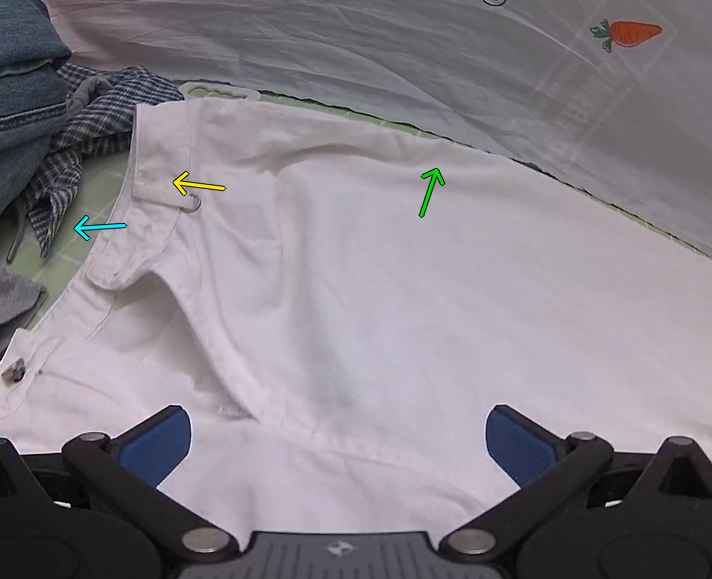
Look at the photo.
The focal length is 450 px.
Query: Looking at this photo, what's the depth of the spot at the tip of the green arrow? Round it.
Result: approx. 0.36 metres
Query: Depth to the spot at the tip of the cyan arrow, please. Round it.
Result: approx. 0.28 metres
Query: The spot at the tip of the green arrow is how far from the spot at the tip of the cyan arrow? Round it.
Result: approx. 0.28 metres
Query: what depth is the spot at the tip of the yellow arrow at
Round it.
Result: approx. 0.28 metres
